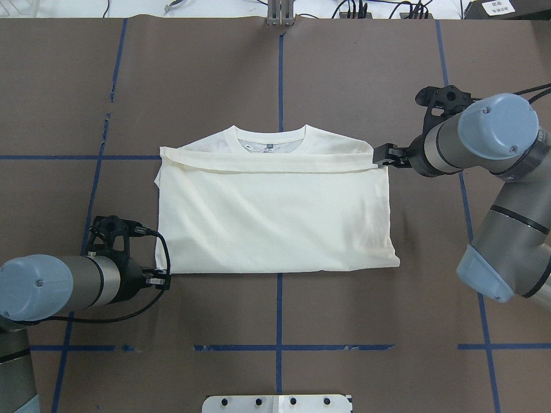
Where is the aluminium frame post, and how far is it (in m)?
(280, 12), 0.990 m
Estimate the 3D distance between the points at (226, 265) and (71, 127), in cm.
50.1
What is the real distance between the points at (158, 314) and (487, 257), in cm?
59.0
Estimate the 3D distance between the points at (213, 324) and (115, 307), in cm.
19.6
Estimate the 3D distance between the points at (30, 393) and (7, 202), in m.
0.50
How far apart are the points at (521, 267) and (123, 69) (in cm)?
93.6
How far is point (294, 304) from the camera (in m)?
0.79
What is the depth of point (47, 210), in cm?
85.0
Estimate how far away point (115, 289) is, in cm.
58.9
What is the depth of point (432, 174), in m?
0.64
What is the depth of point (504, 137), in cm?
45.7
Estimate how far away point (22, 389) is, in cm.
50.8
